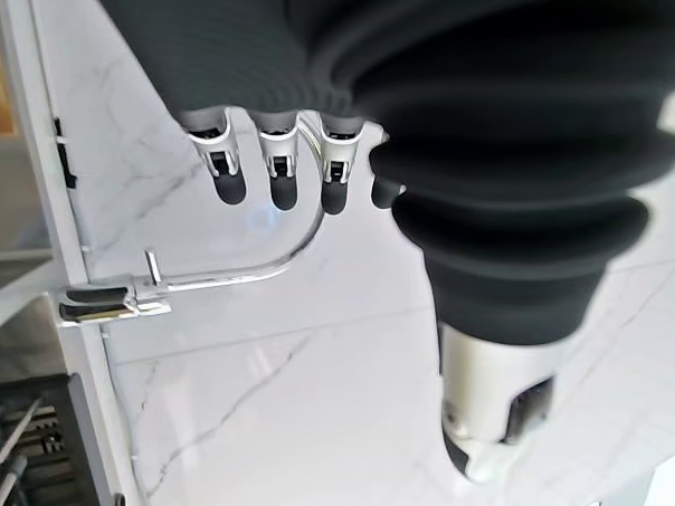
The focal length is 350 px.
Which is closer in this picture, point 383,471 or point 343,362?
point 343,362

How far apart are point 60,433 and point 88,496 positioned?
0.259ft

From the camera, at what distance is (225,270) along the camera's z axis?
0.519 meters

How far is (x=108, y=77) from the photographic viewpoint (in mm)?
430

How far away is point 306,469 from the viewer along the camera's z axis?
2.103ft

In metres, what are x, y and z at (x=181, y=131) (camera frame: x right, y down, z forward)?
(-0.206, -0.159, 0.467)

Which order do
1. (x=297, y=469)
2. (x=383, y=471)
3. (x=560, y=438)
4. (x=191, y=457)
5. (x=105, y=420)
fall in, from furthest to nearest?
(x=560, y=438)
(x=383, y=471)
(x=297, y=469)
(x=191, y=457)
(x=105, y=420)

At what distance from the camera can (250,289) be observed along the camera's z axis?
0.541m

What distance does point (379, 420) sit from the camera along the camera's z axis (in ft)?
2.247

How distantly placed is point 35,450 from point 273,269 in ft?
0.993

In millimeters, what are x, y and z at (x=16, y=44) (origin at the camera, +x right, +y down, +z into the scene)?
(-310, -202, 342)

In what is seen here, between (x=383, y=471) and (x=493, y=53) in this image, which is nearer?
(x=493, y=53)

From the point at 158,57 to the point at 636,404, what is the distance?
151.7cm

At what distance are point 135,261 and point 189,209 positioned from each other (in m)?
0.101

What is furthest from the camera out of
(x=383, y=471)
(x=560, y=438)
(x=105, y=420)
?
(x=560, y=438)

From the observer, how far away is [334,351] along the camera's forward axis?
2.027 ft

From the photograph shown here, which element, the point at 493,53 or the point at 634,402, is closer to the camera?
the point at 493,53

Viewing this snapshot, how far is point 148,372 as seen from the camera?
49.9 cm

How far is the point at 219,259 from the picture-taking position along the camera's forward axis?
1.687ft

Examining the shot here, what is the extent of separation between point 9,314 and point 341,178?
0.258 m

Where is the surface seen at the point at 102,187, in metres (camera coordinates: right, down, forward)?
(-0.297, -0.082, 0.443)

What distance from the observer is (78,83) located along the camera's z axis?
41.9 cm

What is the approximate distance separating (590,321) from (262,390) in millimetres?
843
